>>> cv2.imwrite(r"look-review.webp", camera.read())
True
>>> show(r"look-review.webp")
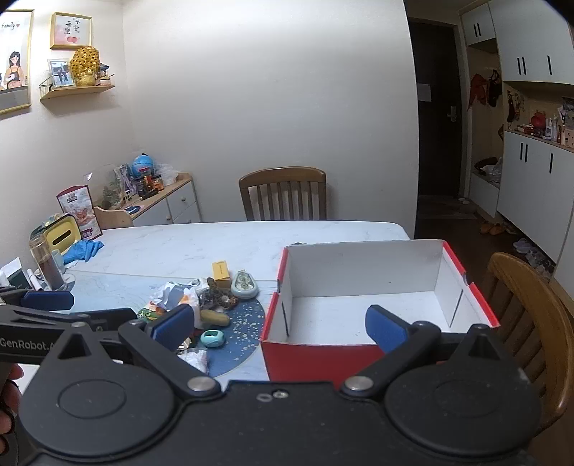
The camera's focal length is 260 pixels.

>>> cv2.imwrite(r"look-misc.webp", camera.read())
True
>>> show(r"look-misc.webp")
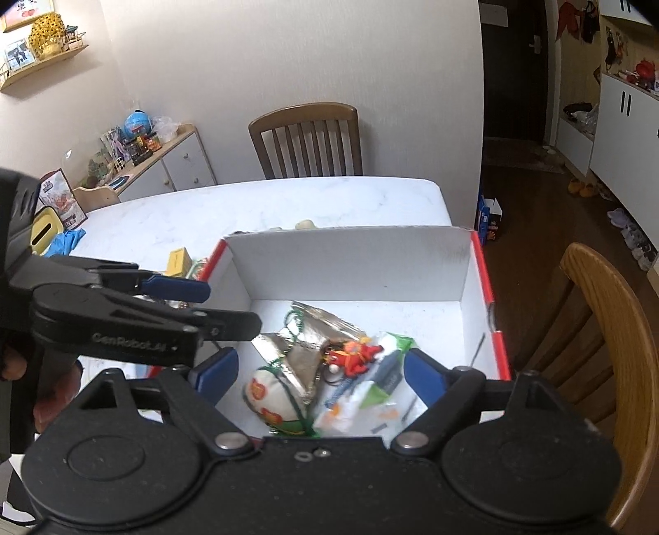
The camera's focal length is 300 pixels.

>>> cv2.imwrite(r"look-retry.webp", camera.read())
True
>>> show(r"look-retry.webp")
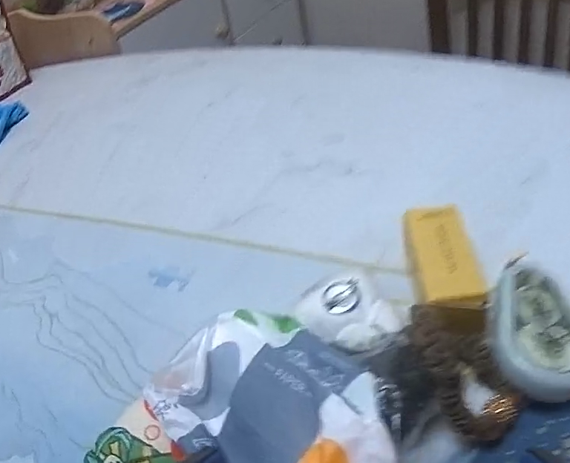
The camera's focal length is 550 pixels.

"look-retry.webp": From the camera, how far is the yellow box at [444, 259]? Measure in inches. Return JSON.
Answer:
{"result_in": 11.0}
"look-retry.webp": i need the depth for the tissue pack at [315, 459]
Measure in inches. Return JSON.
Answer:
{"result_in": 6.7}
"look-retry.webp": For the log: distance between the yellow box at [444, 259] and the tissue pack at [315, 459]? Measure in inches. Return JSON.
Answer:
{"result_in": 5.7}
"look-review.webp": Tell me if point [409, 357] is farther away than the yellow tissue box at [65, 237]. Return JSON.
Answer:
{"result": false}
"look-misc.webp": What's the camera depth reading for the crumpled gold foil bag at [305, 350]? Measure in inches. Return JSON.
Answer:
{"result_in": 11.8}
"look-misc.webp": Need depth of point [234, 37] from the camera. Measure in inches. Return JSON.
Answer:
{"result_in": 36.6}
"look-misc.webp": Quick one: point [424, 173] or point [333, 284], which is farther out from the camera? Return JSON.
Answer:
{"result": "point [424, 173]"}
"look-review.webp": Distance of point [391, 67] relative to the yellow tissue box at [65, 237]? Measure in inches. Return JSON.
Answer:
{"result_in": 65.6}
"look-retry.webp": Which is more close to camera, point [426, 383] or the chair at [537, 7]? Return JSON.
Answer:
{"result": "point [426, 383]"}
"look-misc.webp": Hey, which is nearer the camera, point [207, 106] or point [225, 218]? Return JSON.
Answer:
{"result": "point [225, 218]"}
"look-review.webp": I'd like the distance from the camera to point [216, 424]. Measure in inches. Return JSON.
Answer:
{"result_in": 1.7}
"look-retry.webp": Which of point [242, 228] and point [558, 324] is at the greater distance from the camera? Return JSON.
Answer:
{"result": "point [242, 228]"}
